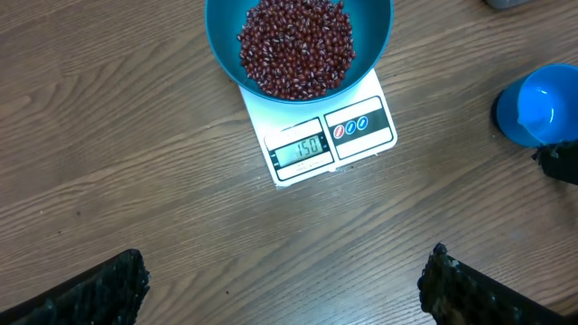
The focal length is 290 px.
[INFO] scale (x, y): (359, 126)
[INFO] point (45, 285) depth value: 35.5 cm
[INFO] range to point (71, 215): 35.9 cm
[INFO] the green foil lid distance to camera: not in view
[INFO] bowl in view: yes
